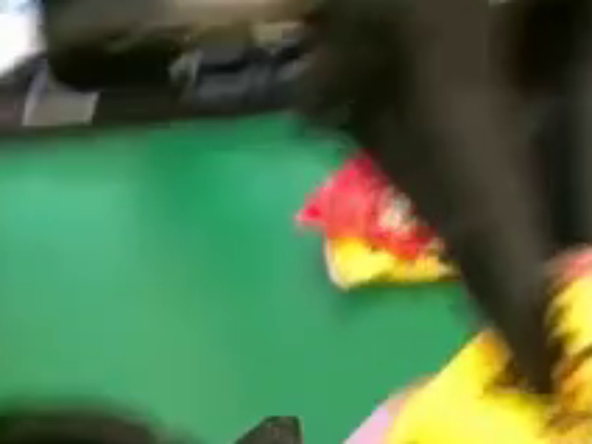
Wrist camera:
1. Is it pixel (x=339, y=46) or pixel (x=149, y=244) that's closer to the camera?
Pixel (x=339, y=46)
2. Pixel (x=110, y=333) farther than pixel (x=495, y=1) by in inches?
12.2 inches
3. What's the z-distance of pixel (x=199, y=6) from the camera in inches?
6.8 inches
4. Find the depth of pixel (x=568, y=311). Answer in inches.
6.2 inches
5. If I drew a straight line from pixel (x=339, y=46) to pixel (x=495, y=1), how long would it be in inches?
1.2 inches
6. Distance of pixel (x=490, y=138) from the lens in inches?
6.4 inches
